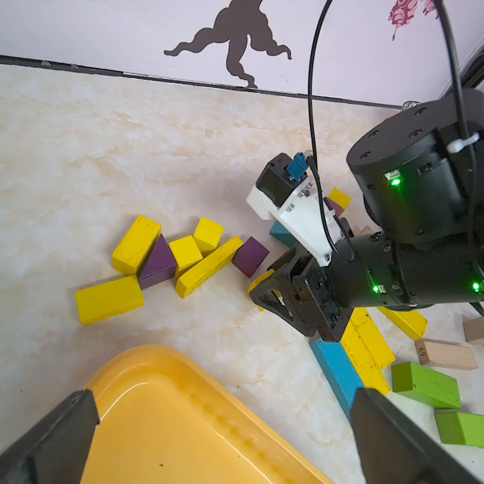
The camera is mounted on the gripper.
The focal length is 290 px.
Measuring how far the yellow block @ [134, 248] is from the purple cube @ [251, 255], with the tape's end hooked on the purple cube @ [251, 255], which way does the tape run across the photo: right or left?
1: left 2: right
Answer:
1
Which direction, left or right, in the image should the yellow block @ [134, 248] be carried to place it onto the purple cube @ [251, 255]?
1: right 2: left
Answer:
1
